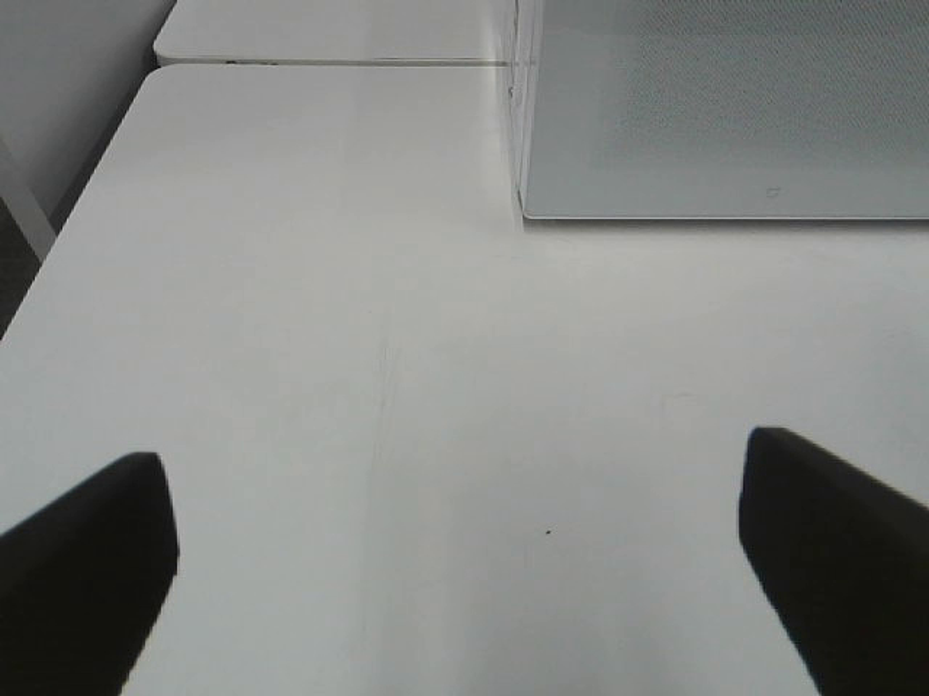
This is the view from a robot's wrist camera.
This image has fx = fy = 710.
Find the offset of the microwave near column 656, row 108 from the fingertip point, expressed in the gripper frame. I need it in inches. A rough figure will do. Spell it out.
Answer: five inches to the right / one inch up / fourteen inches forward
